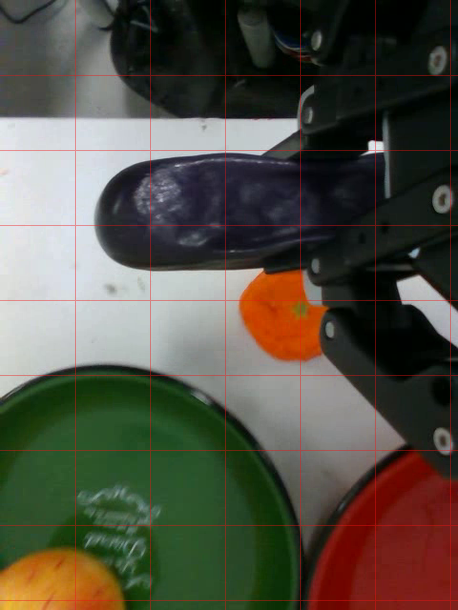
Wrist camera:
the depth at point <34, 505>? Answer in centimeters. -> Approximately 36.3 centimetres
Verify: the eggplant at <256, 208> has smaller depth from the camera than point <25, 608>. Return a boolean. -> True
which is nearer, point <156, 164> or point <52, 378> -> Point <156, 164>
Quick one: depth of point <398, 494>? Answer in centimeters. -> Approximately 32.5 centimetres
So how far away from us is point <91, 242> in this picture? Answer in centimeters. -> Approximately 36.2 centimetres
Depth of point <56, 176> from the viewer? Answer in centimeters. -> Approximately 36.6 centimetres
